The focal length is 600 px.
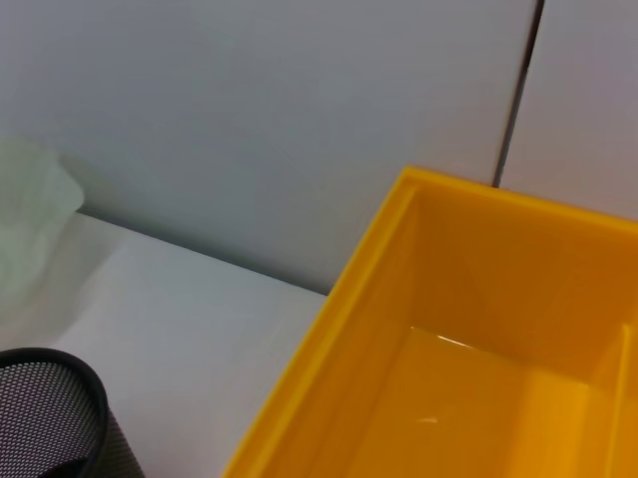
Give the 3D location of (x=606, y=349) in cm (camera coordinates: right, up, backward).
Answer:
(15.5, -6.0, -33.7)

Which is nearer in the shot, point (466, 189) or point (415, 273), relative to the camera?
point (466, 189)

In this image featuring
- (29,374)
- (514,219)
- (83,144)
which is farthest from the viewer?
(83,144)

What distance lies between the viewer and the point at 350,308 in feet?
0.889

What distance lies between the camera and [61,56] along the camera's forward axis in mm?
384

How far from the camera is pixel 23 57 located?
1.312ft

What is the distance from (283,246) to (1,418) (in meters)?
0.200

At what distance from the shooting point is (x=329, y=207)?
0.370 m

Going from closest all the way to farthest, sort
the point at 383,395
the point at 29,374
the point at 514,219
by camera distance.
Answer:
the point at 29,374
the point at 514,219
the point at 383,395

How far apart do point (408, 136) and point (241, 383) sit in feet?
0.571

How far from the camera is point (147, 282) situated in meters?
0.420

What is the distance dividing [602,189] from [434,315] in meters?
0.127

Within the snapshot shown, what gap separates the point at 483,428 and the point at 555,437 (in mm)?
38

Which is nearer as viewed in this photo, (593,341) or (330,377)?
(330,377)

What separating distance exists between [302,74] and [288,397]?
167 mm

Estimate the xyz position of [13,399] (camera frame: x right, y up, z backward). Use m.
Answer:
(-0.136, -0.069, -0.265)

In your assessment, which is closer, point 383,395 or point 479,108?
point 479,108

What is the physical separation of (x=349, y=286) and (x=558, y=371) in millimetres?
162

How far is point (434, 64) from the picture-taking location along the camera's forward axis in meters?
0.281

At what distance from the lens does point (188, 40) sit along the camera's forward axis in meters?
0.331

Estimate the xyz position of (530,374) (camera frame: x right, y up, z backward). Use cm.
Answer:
(12.2, -8.0, -36.3)

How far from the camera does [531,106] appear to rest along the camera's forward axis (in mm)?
283

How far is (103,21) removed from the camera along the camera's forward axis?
1.145ft
